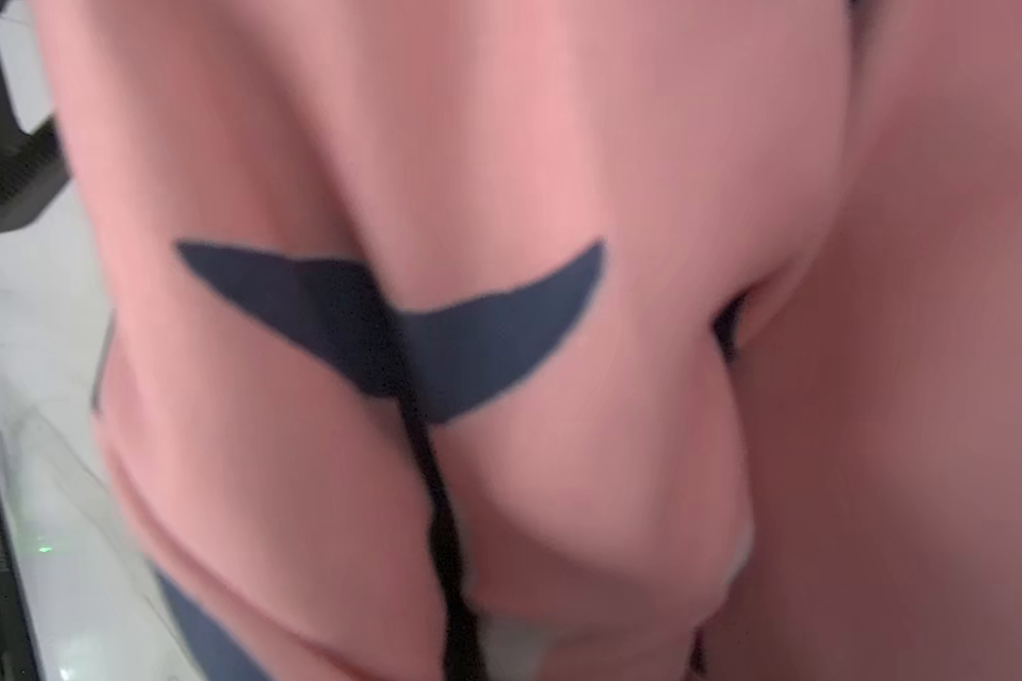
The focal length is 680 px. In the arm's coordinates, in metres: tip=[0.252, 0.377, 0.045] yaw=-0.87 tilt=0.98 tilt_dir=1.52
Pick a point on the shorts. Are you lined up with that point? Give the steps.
Shorts: at (507, 65)
Spot straight below the gripper: (553, 589)
Error right in the image ≈ 0.041 m, ignoring height (the point only appears left of the landing spot because of the viewpoint)
Error up in the image ≈ 0.058 m
Image right, in the arm's axes = (cos(yaw), sin(yaw)) = (cos(-0.87), sin(-0.87)) = (0.645, -0.764)
Image up, in the arm's axes = (-sin(yaw), cos(yaw)) = (0.764, 0.645)
Move = error right × image right + error up × image up = 0.041 × (0.645, -0.764) + 0.058 × (0.764, 0.645) = (0.071, 0.006) m
Goal = tip + move = (0.252, 0.377) + (0.071, 0.006) = (0.323, 0.383) m
Length of the move = √(0.071² + 0.006²) = 0.071 m
Lined up (within 0.02 m)? 0.071 ≥ 0.02, so no
